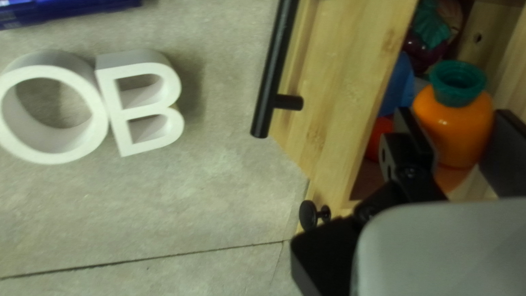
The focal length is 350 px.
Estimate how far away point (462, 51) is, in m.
0.34
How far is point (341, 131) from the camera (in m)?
0.20
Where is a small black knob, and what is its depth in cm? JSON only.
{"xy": [309, 215], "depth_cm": 33.4}
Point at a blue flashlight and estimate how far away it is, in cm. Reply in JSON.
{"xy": [33, 2], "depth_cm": 20.2}
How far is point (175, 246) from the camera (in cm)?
34.1
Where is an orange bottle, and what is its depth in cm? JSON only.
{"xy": [452, 105], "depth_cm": 14.3}
